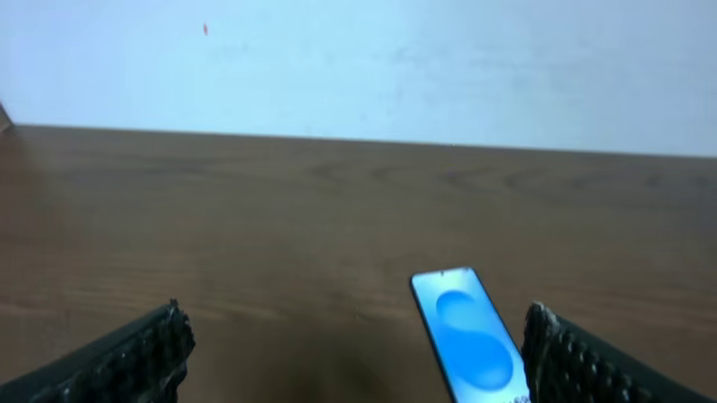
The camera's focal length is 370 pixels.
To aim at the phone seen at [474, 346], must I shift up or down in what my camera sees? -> down
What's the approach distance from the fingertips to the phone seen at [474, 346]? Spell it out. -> seventeen centimetres
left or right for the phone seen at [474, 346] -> right
